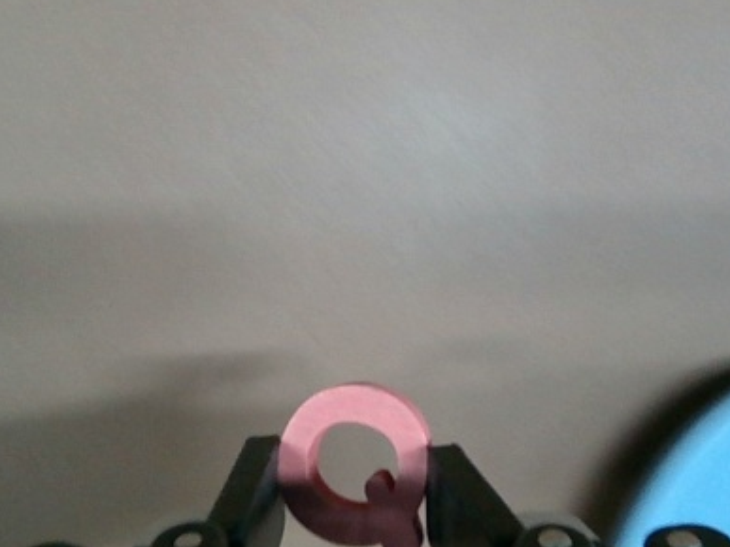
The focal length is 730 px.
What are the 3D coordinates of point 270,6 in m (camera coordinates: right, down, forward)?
(-0.029, -0.083, 0.221)

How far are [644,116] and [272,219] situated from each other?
5.42 inches

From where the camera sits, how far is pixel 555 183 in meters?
0.249

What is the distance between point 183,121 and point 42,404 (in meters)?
0.091

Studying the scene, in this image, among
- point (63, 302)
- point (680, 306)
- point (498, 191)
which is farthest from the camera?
point (680, 306)

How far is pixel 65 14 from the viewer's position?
20.8 cm

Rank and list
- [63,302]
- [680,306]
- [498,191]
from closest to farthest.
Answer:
[63,302], [498,191], [680,306]

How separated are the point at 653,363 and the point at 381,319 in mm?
104

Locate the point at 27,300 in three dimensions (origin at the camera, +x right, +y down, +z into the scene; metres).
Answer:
(-0.096, 0.007, 0.214)

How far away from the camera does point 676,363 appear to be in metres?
0.266

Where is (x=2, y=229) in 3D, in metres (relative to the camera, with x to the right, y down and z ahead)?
(-0.102, -0.013, 0.211)

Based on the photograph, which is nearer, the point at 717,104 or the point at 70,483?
the point at 70,483

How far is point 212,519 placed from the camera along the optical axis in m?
0.129

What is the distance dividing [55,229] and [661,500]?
20.6cm

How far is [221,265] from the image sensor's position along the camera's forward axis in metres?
0.226

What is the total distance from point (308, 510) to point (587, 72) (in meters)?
0.176

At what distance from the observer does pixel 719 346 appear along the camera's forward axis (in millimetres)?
269

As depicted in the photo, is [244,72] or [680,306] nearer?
[244,72]

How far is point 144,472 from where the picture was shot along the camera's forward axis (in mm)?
227

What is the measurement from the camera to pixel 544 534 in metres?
0.118

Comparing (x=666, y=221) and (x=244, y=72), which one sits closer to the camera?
(x=244, y=72)

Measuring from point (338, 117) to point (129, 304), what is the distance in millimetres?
85

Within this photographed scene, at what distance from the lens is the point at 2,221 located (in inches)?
8.29
